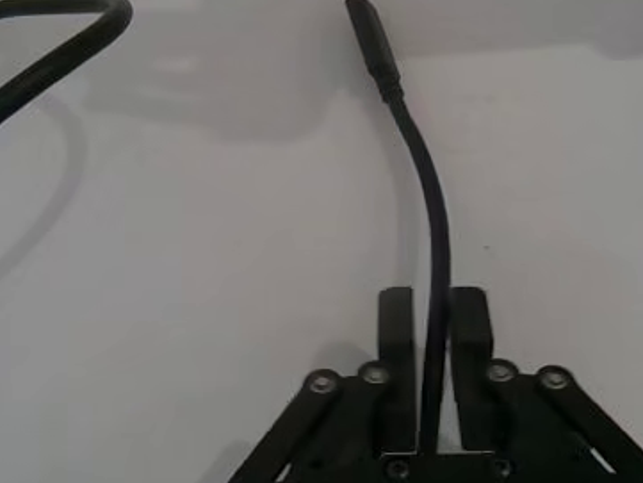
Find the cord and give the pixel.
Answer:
[428,188]

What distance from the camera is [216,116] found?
23.0 centimetres

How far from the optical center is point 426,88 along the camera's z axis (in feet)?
0.738

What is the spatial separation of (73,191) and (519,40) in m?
0.150

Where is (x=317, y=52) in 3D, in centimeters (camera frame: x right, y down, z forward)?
(-0.1, -6.2, 23.5)

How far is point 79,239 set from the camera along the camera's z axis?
220 mm

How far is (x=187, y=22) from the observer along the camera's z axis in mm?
244

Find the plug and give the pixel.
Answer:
(369, 20)

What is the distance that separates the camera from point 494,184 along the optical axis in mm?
211

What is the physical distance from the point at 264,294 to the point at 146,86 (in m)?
0.082

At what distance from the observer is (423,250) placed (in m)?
0.207

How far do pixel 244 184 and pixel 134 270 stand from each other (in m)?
0.041

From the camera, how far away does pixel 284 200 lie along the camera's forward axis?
21.7 cm

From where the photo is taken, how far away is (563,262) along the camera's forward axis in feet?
0.656

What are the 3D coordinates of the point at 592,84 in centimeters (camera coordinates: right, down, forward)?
(8.7, -5.1, 21.9)

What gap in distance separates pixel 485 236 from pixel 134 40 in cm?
13.4
